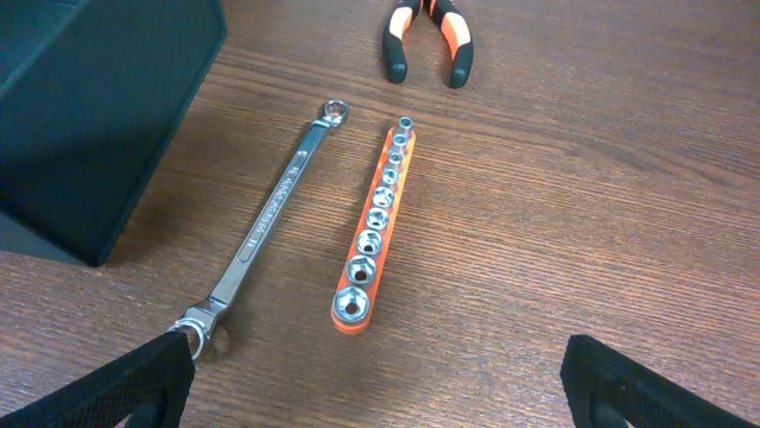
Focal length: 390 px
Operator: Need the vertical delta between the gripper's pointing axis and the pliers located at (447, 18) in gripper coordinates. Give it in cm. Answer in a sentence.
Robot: Measured in the wrist cam image, the pliers located at (447, 18)'s vertical distance from the end effector's aim line is 8.4 cm up.
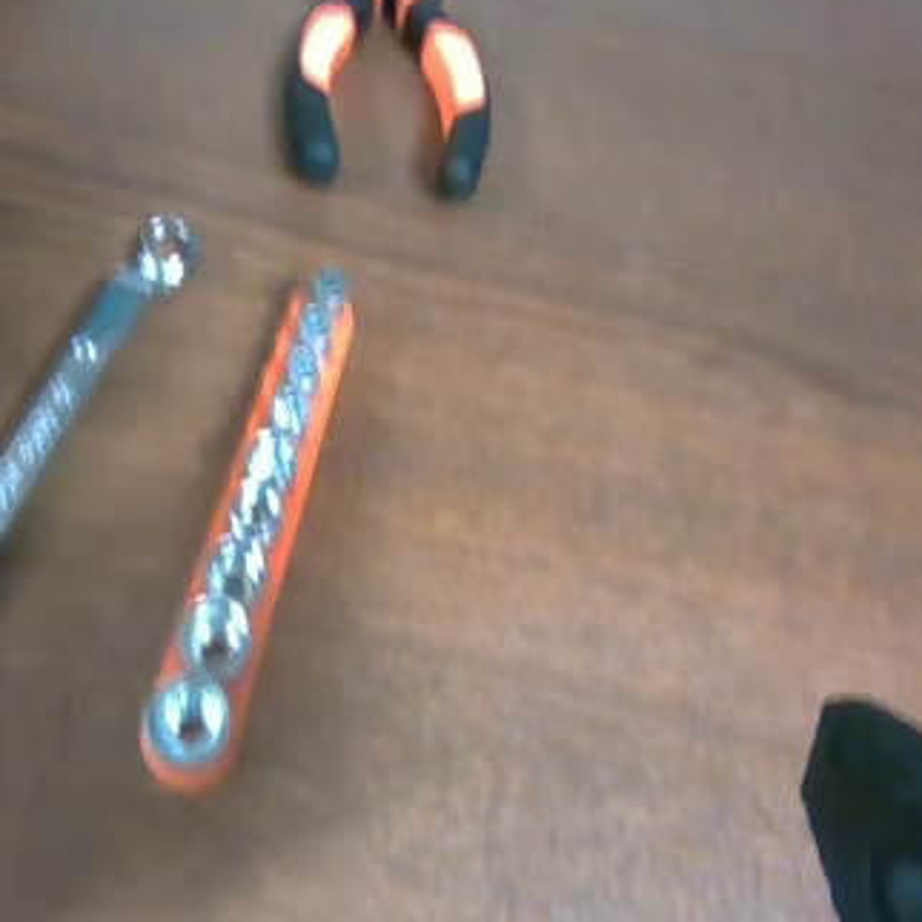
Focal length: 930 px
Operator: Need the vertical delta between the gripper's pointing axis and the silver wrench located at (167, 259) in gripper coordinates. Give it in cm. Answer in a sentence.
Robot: Measured in the wrist cam image, the silver wrench located at (167, 259)'s vertical distance from the end effector's aim line is 0.4 cm up.
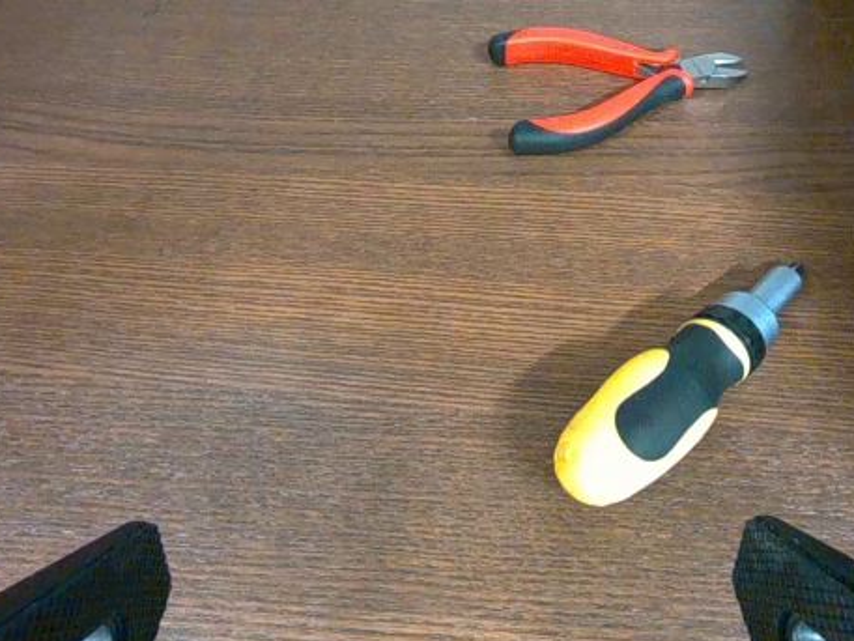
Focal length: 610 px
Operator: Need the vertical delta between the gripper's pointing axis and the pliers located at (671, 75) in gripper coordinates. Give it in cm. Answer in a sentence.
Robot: Measured in the wrist cam image, the pliers located at (671, 75)'s vertical distance from the end effector's aim line is 6.0 cm up.
